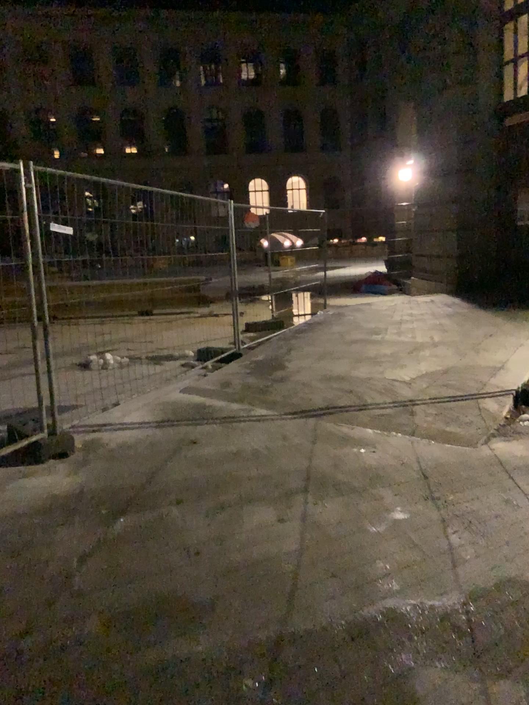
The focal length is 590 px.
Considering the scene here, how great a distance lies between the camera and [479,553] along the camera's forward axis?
266 centimetres

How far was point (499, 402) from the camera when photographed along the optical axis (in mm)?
4875

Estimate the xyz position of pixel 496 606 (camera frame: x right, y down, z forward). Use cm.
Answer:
(90, 101, 228)

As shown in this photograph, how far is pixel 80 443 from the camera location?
4250 mm

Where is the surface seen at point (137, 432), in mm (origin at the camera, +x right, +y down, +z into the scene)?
(-960, 670, 4484)

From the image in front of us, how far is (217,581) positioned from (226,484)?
1.04 metres

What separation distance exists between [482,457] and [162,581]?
2.26m

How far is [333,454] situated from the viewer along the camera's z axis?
397cm

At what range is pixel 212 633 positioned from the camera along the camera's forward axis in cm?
216

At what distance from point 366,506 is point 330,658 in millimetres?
1204

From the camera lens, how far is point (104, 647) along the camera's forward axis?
2.10 m

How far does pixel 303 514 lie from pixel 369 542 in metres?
0.43

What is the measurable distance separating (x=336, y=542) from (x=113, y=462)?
1.75 m

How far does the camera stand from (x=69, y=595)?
95.2 inches

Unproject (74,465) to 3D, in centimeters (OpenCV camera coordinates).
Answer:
(-124, 79, 384)

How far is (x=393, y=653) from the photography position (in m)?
2.03

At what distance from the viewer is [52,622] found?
2244mm
